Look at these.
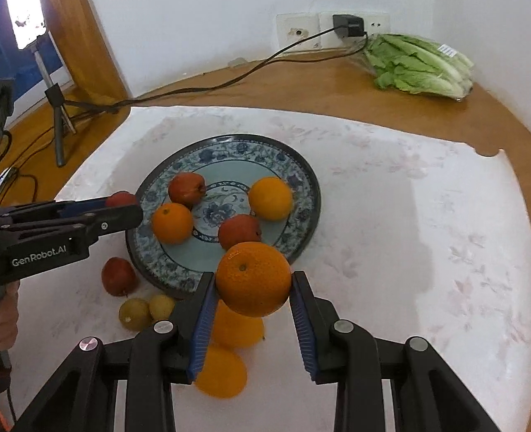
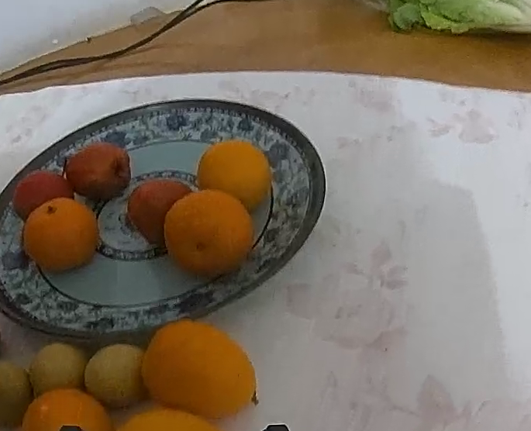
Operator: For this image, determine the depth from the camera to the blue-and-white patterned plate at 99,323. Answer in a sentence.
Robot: Along the camera's viewing axis, the blue-and-white patterned plate at 99,323 is 18.0 centimetres out.
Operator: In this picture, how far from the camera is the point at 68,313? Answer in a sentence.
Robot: The z-distance from the camera to the point at 68,313 is 18.7 centimetres.
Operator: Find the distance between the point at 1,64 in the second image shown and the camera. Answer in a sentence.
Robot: The camera sees the point at 1,64 in the second image shown at a depth of 48.4 centimetres.
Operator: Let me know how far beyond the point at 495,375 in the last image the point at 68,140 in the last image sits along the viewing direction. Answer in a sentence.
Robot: From the viewpoint, the point at 68,140 in the last image is farther than the point at 495,375 in the last image by approximately 11.9 centimetres.
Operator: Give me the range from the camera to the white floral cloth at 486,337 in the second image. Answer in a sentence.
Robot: Along the camera's viewing axis, the white floral cloth at 486,337 in the second image is 17.2 centimetres out.
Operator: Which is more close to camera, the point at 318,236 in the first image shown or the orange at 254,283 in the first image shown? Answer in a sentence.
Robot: Of the point at 318,236 in the first image shown and the orange at 254,283 in the first image shown, nearest the camera position is the orange at 254,283 in the first image shown.
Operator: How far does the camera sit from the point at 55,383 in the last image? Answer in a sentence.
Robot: By my estimate, the point at 55,383 in the last image is 15.3 centimetres from the camera.
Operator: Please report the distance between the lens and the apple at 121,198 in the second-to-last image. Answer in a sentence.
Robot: In camera coordinates, the apple at 121,198 in the second-to-last image has a depth of 17.9 centimetres.
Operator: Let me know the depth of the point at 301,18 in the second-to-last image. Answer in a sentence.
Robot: The point at 301,18 in the second-to-last image lies at roughly 39.5 centimetres from the camera.
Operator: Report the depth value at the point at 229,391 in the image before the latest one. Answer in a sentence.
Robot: From where the picture was taken, the point at 229,391 in the image before the latest one is about 12.5 centimetres away.
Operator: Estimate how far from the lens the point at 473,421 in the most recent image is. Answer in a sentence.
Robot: The distance from the camera to the point at 473,421 in the most recent image is 14.7 centimetres.
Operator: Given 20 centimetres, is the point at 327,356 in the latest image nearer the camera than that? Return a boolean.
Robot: True
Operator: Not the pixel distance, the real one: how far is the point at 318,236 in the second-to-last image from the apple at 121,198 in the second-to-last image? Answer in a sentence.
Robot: Between the point at 318,236 in the second-to-last image and the apple at 121,198 in the second-to-last image, the distance is 16.1 centimetres.
